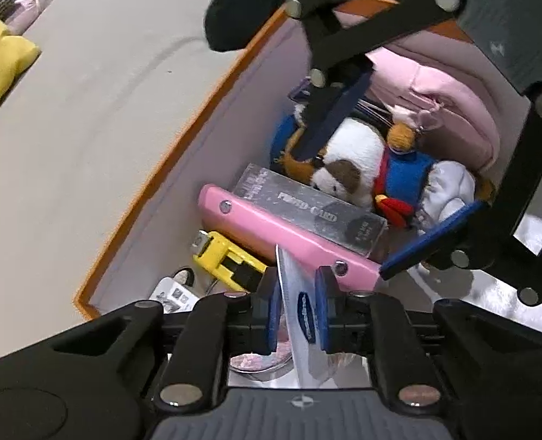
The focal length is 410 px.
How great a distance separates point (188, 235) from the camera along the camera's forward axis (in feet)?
0.732

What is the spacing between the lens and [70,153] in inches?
14.93

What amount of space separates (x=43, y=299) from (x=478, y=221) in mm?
359

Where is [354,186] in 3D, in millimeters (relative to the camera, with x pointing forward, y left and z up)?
(209, -44, 18)

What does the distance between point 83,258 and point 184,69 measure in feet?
0.666

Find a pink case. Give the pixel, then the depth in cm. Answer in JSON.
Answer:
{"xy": [284, 236], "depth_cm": 19.2}

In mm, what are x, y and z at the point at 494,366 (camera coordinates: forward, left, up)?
(61, -39, -27)

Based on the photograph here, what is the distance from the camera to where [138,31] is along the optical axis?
432 mm

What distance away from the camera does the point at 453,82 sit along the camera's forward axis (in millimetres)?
186

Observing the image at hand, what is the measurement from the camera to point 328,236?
20.0 cm

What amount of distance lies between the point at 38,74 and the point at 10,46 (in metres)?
0.082

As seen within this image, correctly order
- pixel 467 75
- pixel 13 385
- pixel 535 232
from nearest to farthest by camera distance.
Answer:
pixel 13 385
pixel 467 75
pixel 535 232

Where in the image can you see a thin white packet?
[300, 318]

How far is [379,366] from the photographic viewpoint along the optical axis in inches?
2.79

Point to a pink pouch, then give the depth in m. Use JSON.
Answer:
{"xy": [436, 100], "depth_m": 0.190}

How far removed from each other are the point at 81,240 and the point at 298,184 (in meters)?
0.218

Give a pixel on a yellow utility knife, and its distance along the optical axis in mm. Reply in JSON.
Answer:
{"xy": [229, 258], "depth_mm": 212}

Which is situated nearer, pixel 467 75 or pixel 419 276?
pixel 467 75

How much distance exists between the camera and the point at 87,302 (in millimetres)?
179

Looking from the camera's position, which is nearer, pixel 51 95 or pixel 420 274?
pixel 420 274

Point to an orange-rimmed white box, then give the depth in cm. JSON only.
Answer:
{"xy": [148, 198], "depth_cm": 19.3}

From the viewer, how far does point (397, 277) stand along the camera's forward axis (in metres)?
0.239
